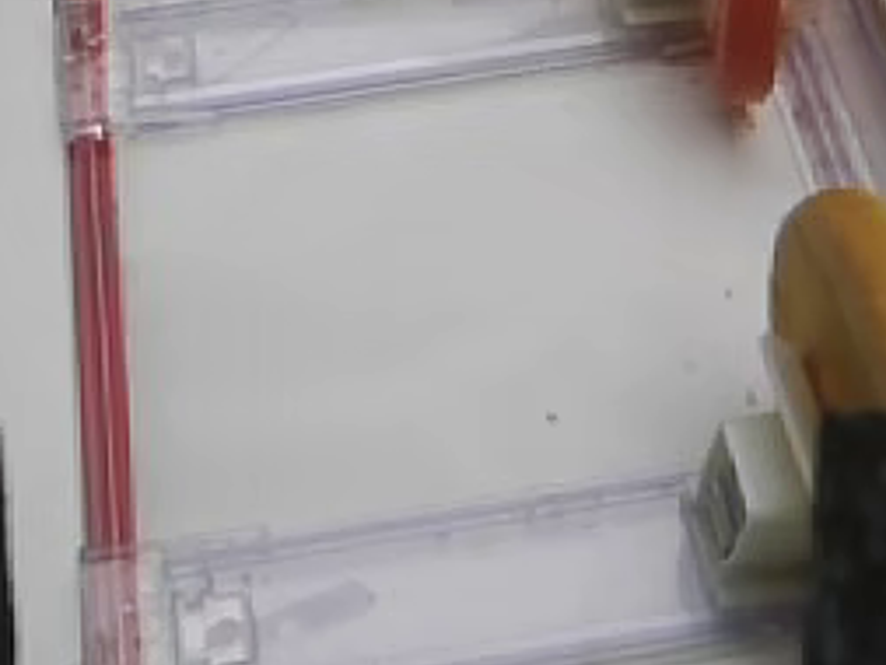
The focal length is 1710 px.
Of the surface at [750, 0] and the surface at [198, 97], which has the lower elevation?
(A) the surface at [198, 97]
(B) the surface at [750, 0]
(A)
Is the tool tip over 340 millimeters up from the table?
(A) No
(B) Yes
(A)
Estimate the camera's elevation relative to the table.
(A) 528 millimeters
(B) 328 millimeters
(B)
